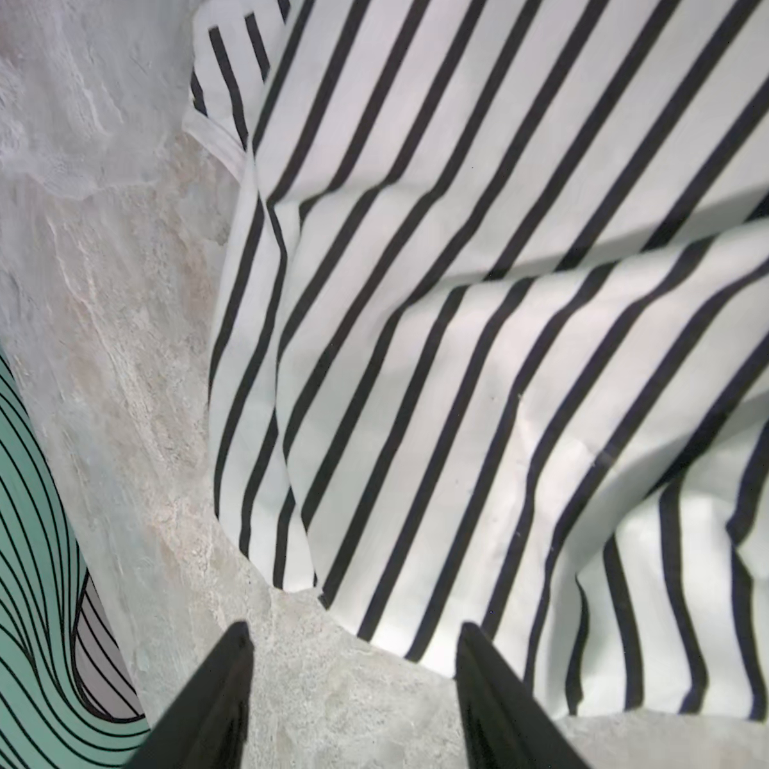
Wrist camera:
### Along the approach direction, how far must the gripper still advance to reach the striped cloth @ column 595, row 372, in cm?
7.3 centimeters ahead.

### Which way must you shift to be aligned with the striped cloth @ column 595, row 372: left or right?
From what I can see, right.

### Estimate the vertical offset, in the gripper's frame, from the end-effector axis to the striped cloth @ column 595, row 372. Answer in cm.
Move the gripper 2.6 centimeters up.

